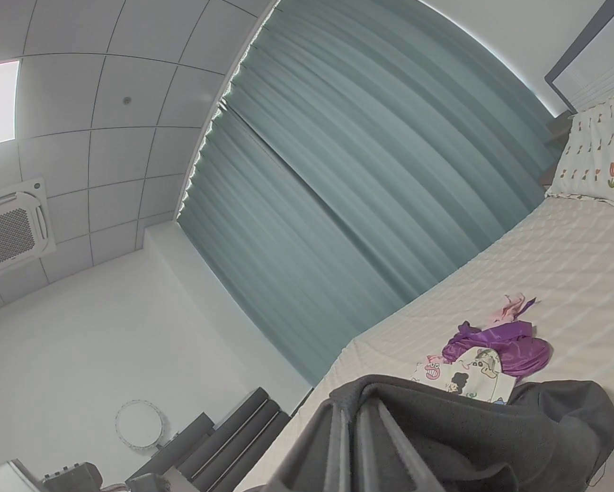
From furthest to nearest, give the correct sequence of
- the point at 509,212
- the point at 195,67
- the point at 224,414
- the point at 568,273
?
the point at 224,414 > the point at 195,67 > the point at 509,212 > the point at 568,273

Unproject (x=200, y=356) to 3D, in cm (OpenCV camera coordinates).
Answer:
(-125.9, 123.3, 260.1)

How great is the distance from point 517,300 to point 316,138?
1.721 m

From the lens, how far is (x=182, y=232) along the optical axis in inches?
125.91

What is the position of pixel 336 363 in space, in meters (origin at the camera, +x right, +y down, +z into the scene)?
(0.180, 0.756, 1.467)

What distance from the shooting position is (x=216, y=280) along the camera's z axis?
9.868 feet

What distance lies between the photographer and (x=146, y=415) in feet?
6.255

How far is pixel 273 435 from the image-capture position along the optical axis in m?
2.054

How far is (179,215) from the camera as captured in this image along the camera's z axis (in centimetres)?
322.0

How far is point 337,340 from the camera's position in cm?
223.0

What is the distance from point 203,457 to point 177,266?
206.5 centimetres

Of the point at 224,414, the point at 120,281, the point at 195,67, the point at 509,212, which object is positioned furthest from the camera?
the point at 120,281

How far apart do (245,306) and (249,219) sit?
108.1 cm

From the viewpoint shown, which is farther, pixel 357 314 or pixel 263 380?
pixel 263 380

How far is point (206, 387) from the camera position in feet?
7.825

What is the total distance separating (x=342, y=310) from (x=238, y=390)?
5.293 feet

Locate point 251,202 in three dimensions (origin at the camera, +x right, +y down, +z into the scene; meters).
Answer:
(-0.542, -0.422, 2.379)

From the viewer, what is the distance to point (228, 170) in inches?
96.49

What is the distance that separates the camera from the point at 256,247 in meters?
2.503

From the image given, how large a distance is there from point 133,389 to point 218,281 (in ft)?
5.096

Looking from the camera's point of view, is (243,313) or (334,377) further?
(243,313)

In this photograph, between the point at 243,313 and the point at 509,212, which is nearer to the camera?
the point at 509,212

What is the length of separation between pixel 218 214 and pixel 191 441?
2.288 metres
